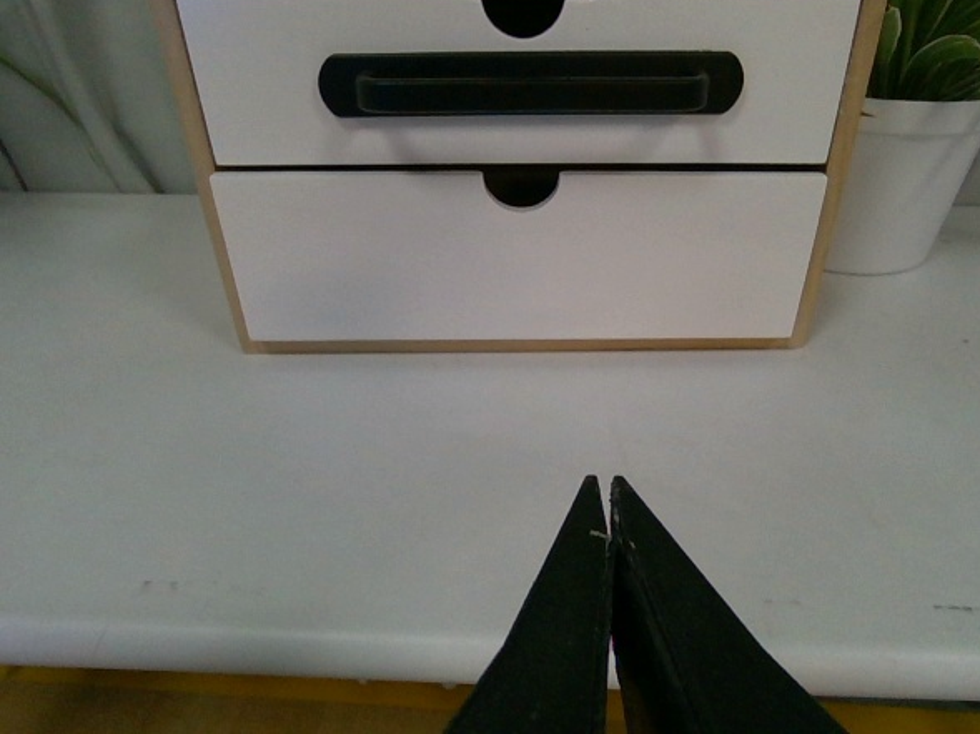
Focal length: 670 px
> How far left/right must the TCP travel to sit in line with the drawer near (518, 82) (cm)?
1.6 centimeters to the left
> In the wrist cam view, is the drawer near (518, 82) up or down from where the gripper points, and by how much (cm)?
2.2 centimeters up
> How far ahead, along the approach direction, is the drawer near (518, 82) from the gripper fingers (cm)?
Around 24.0 centimeters
